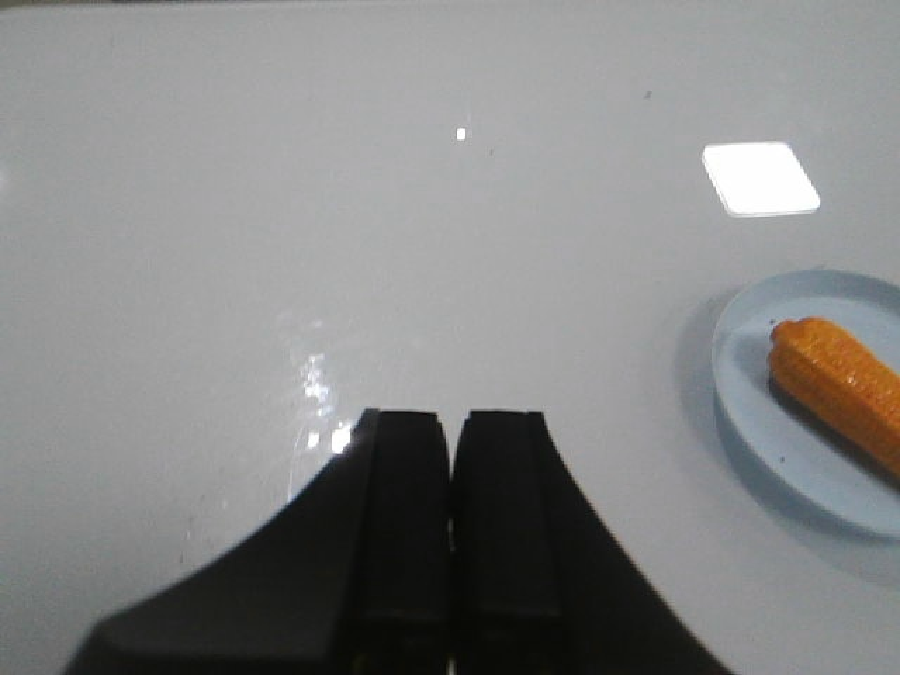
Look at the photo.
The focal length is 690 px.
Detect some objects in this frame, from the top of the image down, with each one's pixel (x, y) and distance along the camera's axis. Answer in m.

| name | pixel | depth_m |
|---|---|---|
| white square | [751, 179] | 0.566 |
| light blue plate | [812, 461] | 0.401 |

